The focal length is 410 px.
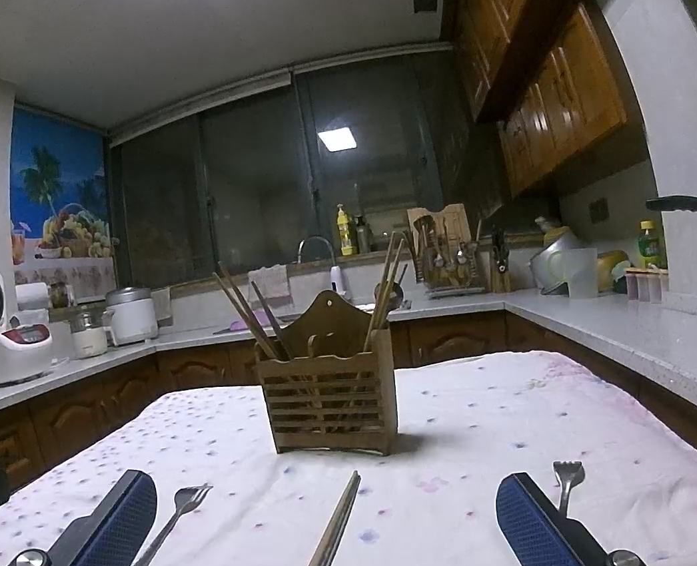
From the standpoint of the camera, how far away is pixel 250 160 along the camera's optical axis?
2310mm

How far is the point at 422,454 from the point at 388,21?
2.189 m

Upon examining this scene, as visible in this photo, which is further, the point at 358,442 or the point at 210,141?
the point at 210,141

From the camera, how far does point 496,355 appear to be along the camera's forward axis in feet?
2.346

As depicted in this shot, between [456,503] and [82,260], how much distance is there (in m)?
2.444

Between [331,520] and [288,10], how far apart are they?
6.932 feet

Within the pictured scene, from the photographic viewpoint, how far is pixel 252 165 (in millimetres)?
2309

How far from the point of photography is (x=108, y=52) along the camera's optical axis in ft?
5.241

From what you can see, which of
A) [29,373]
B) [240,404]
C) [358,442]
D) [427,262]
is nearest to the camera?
[358,442]

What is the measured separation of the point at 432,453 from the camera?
403 mm

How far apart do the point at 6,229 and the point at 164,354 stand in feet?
3.258

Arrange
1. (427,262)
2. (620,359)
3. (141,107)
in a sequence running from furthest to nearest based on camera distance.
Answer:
(141,107), (427,262), (620,359)

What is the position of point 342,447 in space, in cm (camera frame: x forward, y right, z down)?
(43.6, -0.5, 18.5)

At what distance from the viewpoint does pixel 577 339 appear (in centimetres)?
70.5

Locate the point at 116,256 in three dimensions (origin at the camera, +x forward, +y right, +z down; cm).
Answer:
(237.6, -149.6, -22.4)

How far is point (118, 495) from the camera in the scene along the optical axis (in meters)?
0.080

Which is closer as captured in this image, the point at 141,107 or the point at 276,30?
the point at 276,30

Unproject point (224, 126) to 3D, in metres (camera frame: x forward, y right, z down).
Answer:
(2.337, -0.736, -0.991)

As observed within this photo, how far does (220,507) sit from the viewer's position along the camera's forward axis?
1.083 feet

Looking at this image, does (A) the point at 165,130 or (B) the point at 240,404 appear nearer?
(B) the point at 240,404

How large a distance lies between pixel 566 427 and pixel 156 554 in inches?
17.05

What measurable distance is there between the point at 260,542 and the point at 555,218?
7.046 feet

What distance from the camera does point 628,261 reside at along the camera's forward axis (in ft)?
3.853
